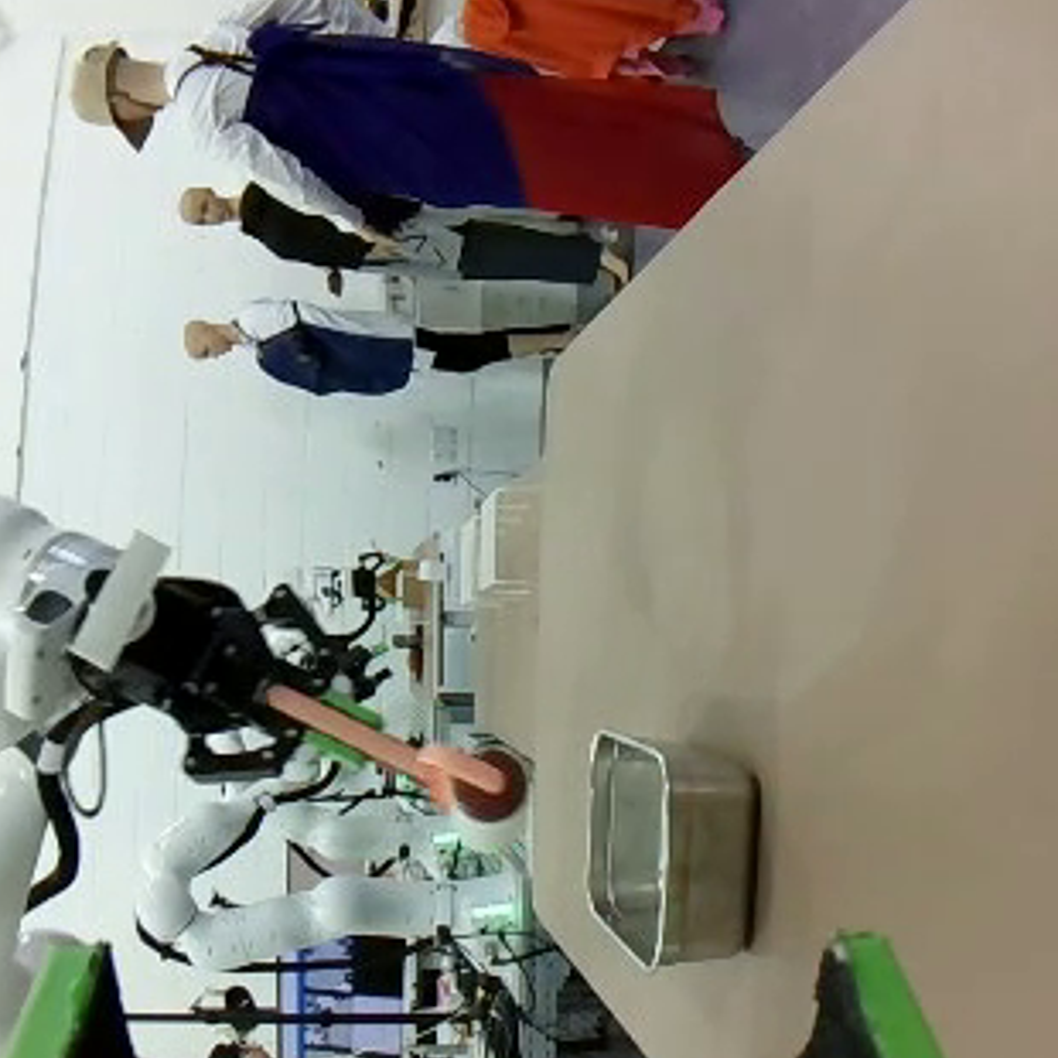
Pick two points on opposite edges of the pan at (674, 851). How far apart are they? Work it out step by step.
Actual size ~ 12.0 cm
Opposite edges: (667, 964), (677, 746)
Size in pixels = sqrt((677 - 667)**2 + (964 - 746)**2) = 218 px
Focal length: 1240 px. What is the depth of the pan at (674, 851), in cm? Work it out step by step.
Distance = focal length * actual size / size in pixels = 1240 * 12.0 / 218 = 68.3 cm
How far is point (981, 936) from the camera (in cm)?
43.1
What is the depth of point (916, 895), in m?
0.484
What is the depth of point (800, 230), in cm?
62.2
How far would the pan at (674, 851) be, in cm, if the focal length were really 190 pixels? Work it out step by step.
Distance = focal length * actual size / size in pixels = 190 * 12.0 / 218 = 10.5 cm
